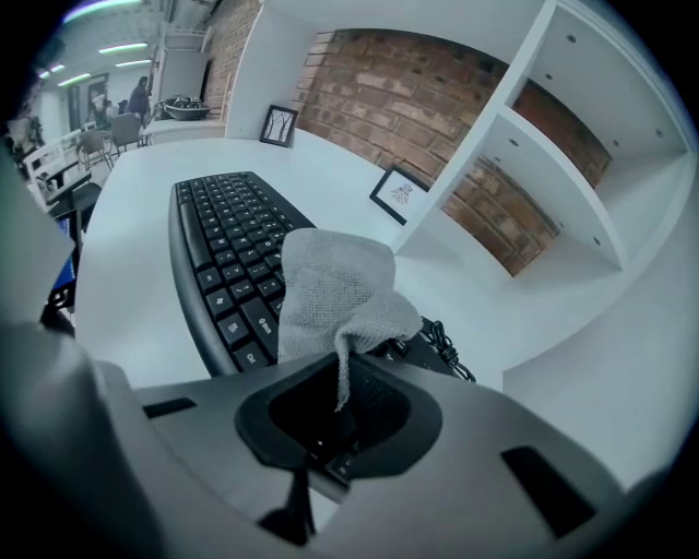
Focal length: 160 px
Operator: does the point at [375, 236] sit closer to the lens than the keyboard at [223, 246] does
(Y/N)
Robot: N
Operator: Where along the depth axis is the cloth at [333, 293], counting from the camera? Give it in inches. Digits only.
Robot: 4.8
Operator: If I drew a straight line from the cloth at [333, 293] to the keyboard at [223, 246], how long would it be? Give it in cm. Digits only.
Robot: 11.4
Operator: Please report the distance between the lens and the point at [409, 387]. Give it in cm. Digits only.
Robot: 6.2
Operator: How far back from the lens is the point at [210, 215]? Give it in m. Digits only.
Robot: 0.150
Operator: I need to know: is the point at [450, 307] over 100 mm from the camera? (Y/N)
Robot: Y
